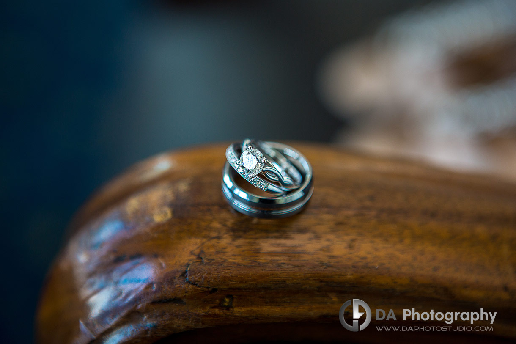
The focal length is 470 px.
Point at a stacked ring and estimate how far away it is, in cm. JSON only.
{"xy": [267, 178], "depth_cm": 12.5}
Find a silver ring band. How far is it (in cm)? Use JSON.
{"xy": [270, 203], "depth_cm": 11.0}
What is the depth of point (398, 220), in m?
0.110
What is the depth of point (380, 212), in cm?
11.0
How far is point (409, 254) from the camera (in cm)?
10.5
